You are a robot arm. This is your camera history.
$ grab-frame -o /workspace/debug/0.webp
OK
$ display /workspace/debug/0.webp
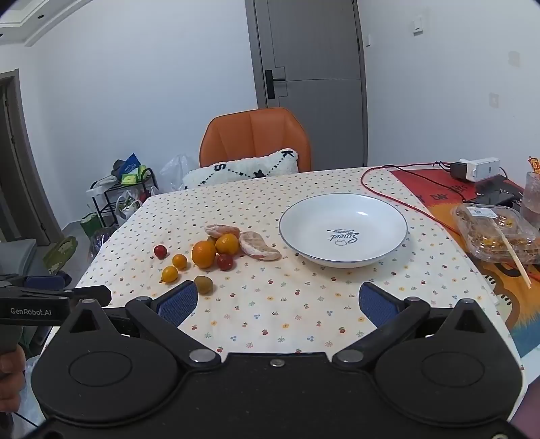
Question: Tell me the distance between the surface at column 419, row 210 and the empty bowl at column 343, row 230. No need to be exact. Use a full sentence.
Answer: The 3D distance between the surface at column 419, row 210 and the empty bowl at column 343, row 230 comes to 7 inches.

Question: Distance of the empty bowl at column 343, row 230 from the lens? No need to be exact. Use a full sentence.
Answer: The distance from the camera to the empty bowl at column 343, row 230 is 17 inches.

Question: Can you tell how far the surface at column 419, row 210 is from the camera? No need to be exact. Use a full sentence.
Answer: The z-distance from the camera to the surface at column 419, row 210 is 18 inches.

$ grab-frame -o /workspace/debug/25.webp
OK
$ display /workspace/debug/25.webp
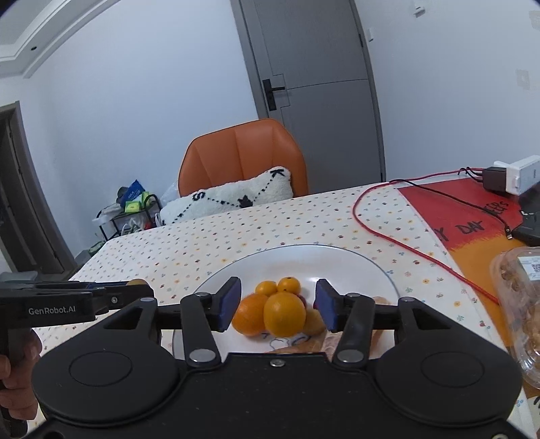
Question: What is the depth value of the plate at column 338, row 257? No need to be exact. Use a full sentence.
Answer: The distance from the camera to the plate at column 338, row 257 is 11 inches.

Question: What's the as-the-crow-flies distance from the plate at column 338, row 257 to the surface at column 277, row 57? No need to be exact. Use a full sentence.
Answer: In the real scene, the plate at column 338, row 257 and the surface at column 277, row 57 are separated by 67 inches, point to point.

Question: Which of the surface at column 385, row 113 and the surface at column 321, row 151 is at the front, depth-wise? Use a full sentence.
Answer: Of the surface at column 385, row 113 and the surface at column 321, row 151, the camera is closer to the surface at column 385, row 113.

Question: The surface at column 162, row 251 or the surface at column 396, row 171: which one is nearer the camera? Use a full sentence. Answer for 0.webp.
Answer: When the surface at column 162, row 251 and the surface at column 396, row 171 are compared by distance to the camera, the closer is the surface at column 162, row 251.

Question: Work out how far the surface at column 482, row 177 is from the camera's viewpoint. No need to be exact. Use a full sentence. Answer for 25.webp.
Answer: The distance between the lens and the surface at column 482, row 177 is 15 inches.

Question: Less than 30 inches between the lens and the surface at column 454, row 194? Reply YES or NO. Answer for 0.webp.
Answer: YES

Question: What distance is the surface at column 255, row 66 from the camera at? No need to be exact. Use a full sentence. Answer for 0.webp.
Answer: The surface at column 255, row 66 lies at roughly 65 inches from the camera.

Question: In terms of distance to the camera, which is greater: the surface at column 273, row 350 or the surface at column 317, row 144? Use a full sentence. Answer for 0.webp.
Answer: Of the surface at column 273, row 350 and the surface at column 317, row 144, the one with the larger depth is the surface at column 317, row 144.

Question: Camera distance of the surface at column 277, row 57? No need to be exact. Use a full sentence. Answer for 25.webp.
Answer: The depth of the surface at column 277, row 57 is 59 inches.

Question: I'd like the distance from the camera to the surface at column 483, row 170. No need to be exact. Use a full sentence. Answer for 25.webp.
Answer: Along the camera's viewing axis, the surface at column 483, row 170 is 15 inches out.

